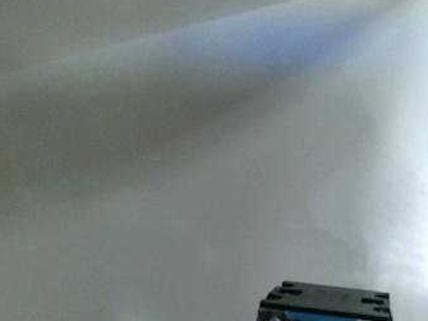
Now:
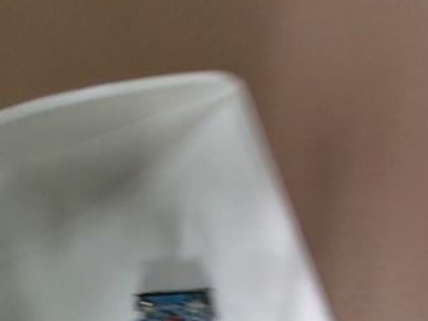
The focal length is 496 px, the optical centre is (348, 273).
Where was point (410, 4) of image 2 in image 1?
out of view
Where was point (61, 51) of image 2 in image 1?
out of view
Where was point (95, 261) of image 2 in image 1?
[200, 210]
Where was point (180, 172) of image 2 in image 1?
[346, 89]
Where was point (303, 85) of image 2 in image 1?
out of view
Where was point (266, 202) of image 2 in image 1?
out of view
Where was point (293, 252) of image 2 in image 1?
out of view
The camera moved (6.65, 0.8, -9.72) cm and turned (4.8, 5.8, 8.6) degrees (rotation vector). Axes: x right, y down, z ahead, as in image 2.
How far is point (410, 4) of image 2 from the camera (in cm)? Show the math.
In image 1: out of view, so can't triangulate
Estimated depth ~ 34.8 cm
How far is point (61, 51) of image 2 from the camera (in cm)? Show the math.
In image 1: out of view, so can't triangulate
Estimated depth ~ 32.8 cm
